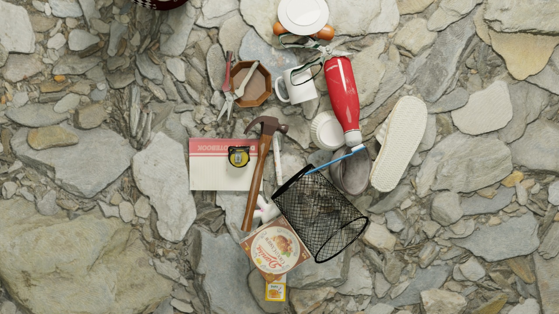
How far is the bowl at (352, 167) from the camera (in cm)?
108.9
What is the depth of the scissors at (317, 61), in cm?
102.3
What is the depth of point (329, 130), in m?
1.063
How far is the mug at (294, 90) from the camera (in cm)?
107.9
